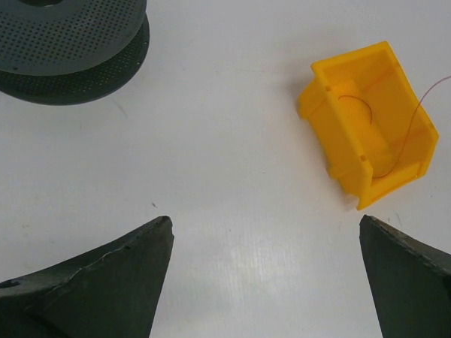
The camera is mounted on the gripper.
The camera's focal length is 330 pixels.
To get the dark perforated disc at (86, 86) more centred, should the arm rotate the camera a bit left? yes
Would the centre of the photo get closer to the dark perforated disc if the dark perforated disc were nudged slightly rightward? yes
